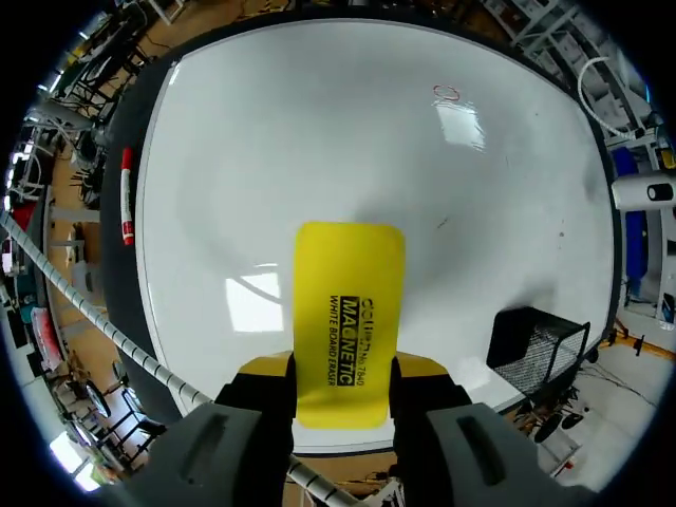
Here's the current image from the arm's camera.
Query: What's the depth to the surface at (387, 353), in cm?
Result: 10
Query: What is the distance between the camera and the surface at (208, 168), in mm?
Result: 183
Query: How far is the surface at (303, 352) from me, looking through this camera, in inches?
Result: 4
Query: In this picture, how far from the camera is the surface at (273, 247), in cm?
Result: 19
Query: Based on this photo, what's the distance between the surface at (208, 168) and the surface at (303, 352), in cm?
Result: 20
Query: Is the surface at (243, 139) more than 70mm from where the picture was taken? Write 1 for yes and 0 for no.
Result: 1
